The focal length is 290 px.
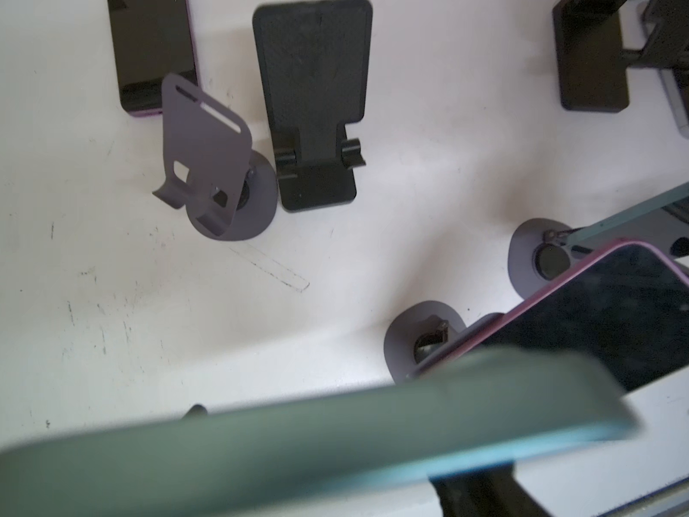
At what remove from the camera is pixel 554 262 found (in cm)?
29.3

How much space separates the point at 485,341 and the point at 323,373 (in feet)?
0.439

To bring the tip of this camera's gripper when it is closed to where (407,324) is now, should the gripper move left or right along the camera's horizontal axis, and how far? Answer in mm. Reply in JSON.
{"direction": "right", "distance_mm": 64}

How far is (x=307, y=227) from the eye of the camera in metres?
0.263

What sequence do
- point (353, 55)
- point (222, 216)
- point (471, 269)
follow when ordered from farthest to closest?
point (471, 269) > point (222, 216) > point (353, 55)

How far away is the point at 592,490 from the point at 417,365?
195mm

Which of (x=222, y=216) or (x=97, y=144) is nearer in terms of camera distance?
(x=222, y=216)

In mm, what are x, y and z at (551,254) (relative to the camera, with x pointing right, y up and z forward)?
(197, 4, 293)

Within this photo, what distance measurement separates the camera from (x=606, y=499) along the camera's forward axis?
0.283 metres

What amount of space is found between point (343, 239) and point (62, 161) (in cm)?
25.8

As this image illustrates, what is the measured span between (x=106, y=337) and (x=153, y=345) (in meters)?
0.039

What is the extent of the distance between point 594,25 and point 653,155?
143mm

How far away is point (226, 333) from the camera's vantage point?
9.58 inches

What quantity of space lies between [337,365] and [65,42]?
0.374 meters

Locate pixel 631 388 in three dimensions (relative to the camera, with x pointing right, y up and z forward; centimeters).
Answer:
(15.9, -6.8, 17.4)

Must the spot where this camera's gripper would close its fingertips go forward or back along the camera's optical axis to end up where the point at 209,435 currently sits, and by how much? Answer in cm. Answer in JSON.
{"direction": "back", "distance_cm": 3.8}

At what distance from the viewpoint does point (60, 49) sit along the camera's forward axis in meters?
0.243

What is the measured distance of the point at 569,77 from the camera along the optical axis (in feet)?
1.041

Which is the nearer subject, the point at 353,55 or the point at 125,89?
the point at 353,55

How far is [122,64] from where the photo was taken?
24.5 centimetres

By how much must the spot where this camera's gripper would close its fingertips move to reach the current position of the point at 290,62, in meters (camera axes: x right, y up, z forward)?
(-0.025, 0.159, 0.073)

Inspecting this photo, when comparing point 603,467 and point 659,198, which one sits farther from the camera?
point 603,467

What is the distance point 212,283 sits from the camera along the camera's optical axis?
0.245 metres

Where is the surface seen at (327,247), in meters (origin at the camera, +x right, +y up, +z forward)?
(-0.017, 0.010, 0.265)

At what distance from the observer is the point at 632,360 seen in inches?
6.66

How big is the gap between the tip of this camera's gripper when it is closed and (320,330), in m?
0.162

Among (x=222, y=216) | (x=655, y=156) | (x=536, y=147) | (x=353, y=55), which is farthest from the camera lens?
(x=655, y=156)
